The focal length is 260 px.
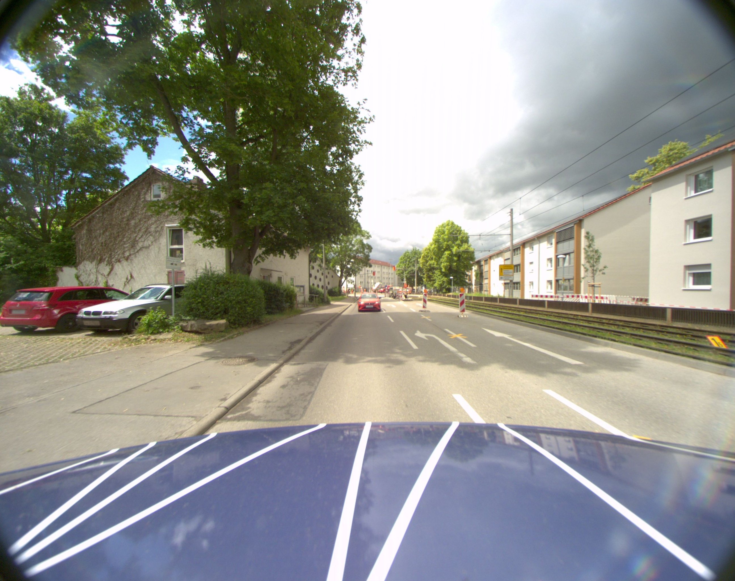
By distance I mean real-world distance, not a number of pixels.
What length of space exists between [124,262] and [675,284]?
33333mm

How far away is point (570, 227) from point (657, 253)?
10032mm

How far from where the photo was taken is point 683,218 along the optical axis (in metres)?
15.0

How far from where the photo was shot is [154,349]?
717 cm

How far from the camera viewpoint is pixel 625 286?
77.1 feet

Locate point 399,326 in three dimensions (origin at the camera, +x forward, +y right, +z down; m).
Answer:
(12.05, 1.44, 1.54)

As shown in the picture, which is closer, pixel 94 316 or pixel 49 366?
pixel 49 366

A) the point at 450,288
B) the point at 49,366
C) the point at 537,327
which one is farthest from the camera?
the point at 450,288

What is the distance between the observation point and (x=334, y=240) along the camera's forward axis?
12796 mm

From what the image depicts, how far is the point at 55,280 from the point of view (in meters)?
16.5

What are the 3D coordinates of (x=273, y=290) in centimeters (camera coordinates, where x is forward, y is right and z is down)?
(1478, -546, -14)

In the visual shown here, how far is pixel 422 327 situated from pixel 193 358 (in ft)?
28.0

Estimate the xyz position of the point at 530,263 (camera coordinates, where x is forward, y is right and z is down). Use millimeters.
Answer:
(35203, 22004, -4023)

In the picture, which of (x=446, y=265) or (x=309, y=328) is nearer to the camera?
(x=309, y=328)

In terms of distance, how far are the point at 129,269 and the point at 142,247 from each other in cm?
162

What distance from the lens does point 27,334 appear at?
8.78 metres

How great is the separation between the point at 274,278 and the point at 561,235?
2926cm

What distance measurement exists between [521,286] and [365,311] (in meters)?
27.3

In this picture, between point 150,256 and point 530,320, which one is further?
point 150,256

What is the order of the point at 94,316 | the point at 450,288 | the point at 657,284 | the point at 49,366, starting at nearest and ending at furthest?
the point at 49,366 → the point at 94,316 → the point at 657,284 → the point at 450,288

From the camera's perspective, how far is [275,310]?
15.2 metres

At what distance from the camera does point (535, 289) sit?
3381 cm

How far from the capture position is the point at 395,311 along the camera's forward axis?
829 inches
